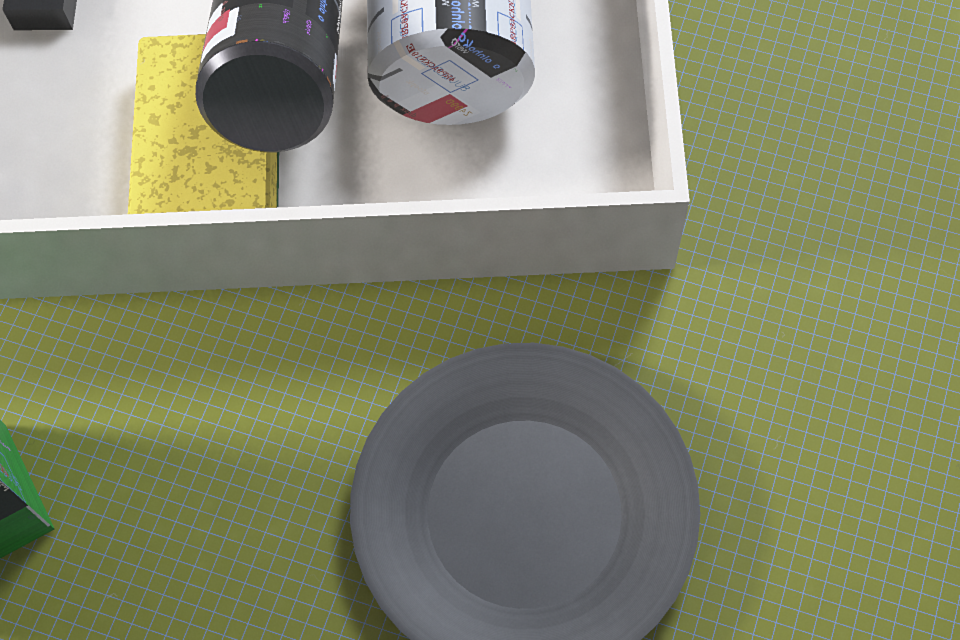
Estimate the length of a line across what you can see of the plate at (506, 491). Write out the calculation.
True size ≈ 16.8 cm
Opposite edges: (351, 491), (698, 491)
Size in pixels = 698 − 351 = 347 px
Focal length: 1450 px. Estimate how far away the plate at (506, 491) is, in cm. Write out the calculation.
Depth = focal length × true size ÷ size in pixels = 1450 × 16.8 ÷ 347 = 70.2 cm
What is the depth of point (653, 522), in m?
0.700
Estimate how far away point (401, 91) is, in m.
0.761
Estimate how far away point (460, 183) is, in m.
0.786
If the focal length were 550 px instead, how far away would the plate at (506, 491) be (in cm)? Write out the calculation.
Depth = focal length × true size ÷ size in pixels = 550 × 16.8 ÷ 347 = 26.6 cm
